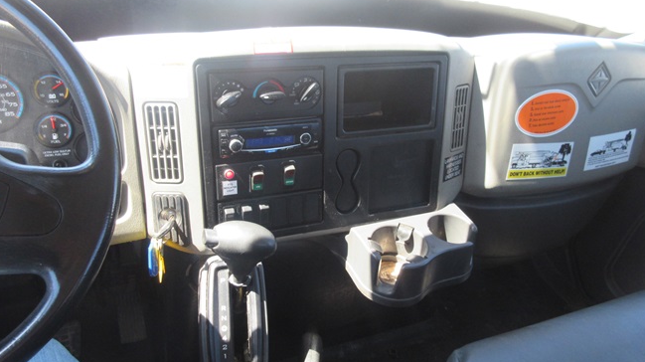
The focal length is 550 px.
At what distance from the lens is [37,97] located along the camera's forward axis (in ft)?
3.74

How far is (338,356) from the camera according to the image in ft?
6.33

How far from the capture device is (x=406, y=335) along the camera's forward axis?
6.68 ft

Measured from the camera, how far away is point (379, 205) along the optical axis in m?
1.49

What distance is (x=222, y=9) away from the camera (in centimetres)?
169

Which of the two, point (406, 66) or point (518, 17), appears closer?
point (406, 66)

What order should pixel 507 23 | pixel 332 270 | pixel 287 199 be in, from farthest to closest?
pixel 507 23 > pixel 332 270 > pixel 287 199

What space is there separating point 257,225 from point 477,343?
52 cm

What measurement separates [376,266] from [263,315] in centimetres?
31

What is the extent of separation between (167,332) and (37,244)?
2.69ft

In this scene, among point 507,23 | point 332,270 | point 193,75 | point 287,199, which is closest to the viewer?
point 193,75

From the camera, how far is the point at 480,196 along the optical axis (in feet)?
5.45

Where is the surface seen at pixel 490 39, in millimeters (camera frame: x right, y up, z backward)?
(486, 410, -1592)

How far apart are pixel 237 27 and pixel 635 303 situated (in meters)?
1.37

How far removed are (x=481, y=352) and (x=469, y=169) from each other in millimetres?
638

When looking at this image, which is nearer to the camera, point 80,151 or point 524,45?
point 80,151

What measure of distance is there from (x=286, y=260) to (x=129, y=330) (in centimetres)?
75

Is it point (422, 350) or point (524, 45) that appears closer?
point (524, 45)

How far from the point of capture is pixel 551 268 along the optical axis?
2.23 meters

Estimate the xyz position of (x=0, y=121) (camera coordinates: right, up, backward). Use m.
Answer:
(-0.65, 0.12, -1.11)

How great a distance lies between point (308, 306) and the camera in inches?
68.8

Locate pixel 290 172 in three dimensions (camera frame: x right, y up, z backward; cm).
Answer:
(-8, 2, -133)

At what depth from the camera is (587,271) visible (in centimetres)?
210
